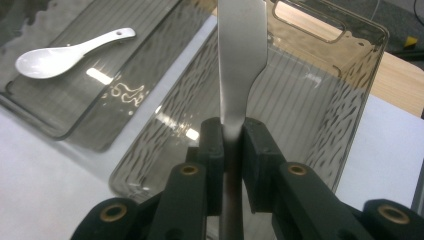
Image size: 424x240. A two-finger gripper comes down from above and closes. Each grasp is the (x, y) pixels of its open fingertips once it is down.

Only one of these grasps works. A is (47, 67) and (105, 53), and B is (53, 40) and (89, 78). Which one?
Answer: B

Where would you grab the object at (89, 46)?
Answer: [[81, 41], [90, 71]]

